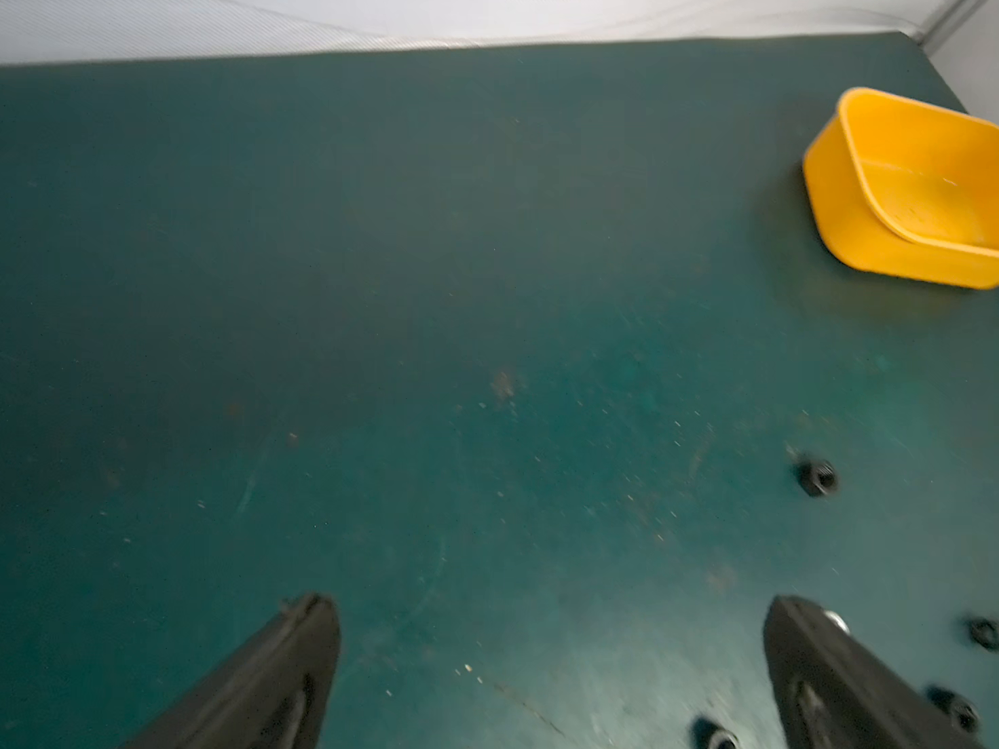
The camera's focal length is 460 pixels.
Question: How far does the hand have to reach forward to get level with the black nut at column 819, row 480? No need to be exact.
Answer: around 20 centimetres

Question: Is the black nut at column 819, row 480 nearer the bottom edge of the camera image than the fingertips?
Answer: no

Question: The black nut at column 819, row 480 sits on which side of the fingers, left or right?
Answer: right

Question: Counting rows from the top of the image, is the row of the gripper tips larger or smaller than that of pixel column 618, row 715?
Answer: smaller

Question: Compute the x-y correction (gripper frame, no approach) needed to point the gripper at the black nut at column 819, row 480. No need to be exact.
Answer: right: 20 centimetres, then down: 14 centimetres

